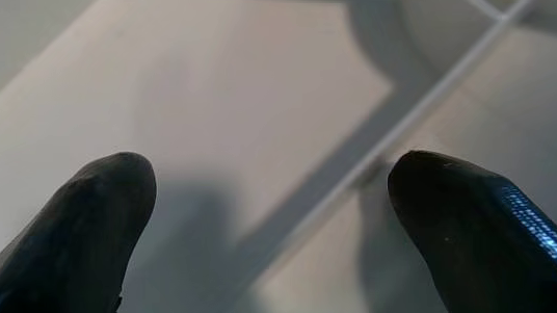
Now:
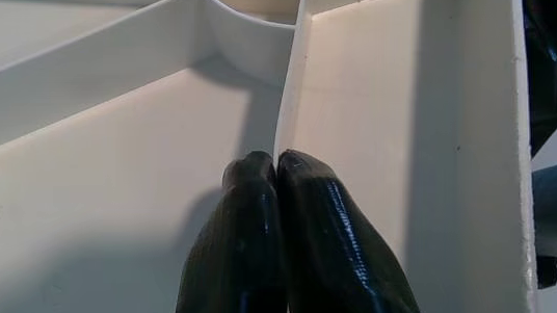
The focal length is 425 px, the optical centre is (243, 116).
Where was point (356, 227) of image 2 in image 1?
on the gripper
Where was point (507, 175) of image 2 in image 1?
out of view
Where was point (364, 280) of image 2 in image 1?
on the gripper
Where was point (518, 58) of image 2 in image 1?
out of view
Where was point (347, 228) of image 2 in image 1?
on the gripper
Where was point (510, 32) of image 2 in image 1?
out of view
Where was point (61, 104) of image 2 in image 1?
out of view
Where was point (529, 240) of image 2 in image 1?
out of view
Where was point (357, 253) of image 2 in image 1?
on the gripper
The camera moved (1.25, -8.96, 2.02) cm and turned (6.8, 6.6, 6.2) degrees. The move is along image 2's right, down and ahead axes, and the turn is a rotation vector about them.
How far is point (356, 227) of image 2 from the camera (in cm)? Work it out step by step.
In image 1: it moves with the camera, so can't triangulate
Depth by eye ~ 6.7 cm
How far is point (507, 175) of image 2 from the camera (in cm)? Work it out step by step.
In image 1: out of view, so can't triangulate
Depth by eye ~ 8.7 cm
